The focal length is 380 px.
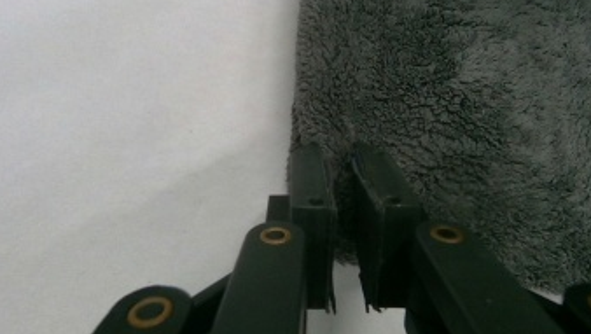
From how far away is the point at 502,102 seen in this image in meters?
0.110

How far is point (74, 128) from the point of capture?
11.3 centimetres

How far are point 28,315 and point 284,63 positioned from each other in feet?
0.344

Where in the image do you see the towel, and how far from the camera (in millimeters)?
(493, 91), 111 millimeters

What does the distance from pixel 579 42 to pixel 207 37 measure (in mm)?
131

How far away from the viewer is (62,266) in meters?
0.100

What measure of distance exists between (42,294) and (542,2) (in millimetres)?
185

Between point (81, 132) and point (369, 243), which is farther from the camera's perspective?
point (81, 132)

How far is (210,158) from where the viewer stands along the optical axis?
0.118 m

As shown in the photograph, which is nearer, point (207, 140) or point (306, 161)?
point (306, 161)

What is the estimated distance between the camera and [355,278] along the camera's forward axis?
0.109 m

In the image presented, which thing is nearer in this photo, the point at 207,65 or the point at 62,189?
the point at 62,189

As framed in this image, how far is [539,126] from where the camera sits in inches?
4.29

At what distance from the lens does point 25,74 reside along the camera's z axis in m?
0.115

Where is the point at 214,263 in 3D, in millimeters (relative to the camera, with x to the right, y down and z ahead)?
(-23, 27, 108)

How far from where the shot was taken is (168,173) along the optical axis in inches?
4.50

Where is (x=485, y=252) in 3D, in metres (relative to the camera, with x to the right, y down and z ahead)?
(0.031, 0.014, 0.062)

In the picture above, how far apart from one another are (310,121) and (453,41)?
5.6 centimetres
